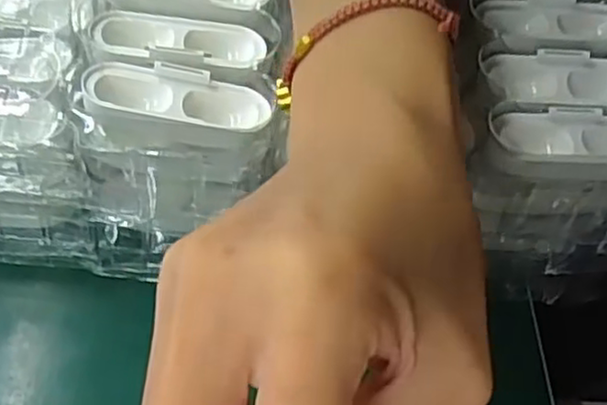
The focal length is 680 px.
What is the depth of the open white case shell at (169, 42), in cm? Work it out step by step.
Edge pixels: (92, 30), (270, 59)
Physical size ≈ 6.9 cm
Size in pixels = √((270 - 92)² + (59 - 30)²) = 180 px
Depth = focal length × physical size / size in pixels = 680 × 6.9 / 180 = 26.1 cm
